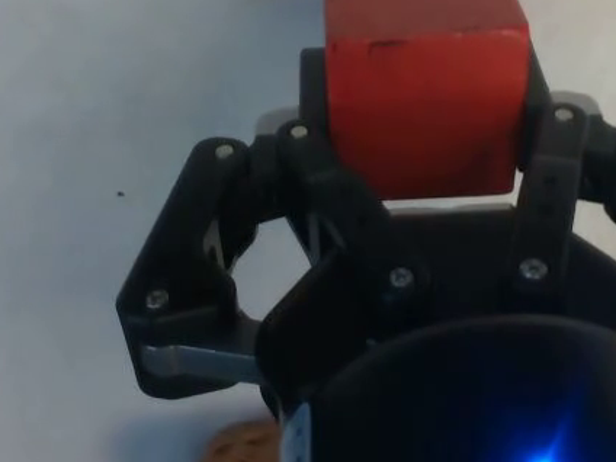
Find the depth of the spot at pixel (586, 55). (in metres)
roughly 0.334 meters
What depth does the camera see the spot at pixel (23, 227) at in metres?
roughly 0.400 meters
Which is the closer of the two, the spot at pixel (153, 22) or the spot at pixel (60, 440)?
the spot at pixel (153, 22)
